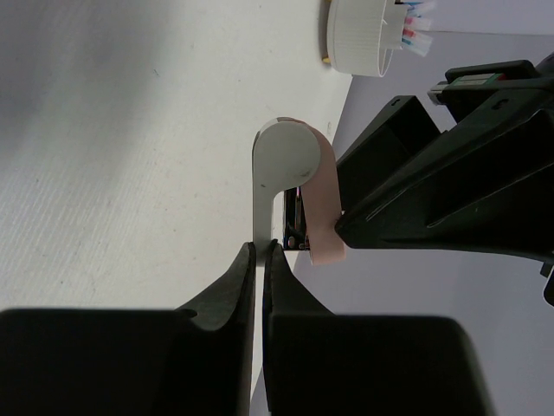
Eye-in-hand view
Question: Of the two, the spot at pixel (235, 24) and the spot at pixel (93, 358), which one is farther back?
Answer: spot at pixel (235, 24)

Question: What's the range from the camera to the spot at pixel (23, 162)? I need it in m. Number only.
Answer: 0.185

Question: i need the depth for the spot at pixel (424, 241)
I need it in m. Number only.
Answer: 0.136

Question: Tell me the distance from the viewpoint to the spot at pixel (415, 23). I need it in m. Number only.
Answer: 0.530

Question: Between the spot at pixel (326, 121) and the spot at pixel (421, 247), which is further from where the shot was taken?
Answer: spot at pixel (326, 121)

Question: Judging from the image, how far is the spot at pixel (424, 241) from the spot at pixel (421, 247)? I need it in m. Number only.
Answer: 0.004

